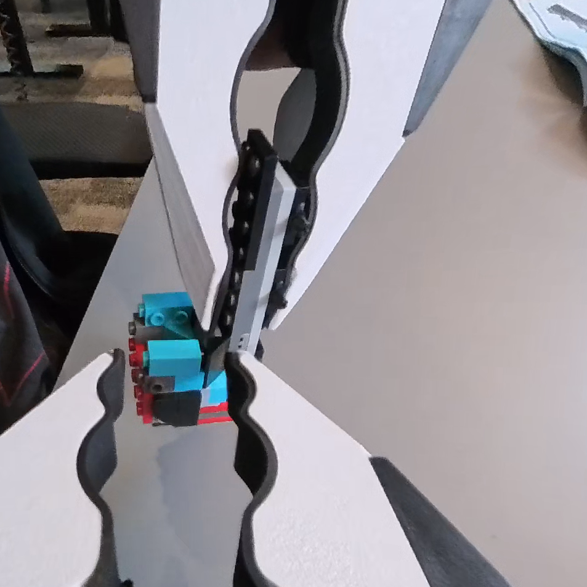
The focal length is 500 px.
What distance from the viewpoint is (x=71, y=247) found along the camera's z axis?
0.345 meters

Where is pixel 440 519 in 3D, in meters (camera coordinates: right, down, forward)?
(0.024, 0.039, 0.084)

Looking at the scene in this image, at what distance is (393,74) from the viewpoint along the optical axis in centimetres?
14.8

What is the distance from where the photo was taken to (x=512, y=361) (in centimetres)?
24.8

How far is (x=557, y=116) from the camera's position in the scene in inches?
16.18

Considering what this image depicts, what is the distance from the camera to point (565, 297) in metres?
0.281

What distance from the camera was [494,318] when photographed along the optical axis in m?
0.266

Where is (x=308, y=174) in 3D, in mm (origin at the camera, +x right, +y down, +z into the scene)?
(2, -29, 148)

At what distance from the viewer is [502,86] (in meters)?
0.440

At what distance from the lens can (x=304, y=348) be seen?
24.1 centimetres

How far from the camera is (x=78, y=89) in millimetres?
2279
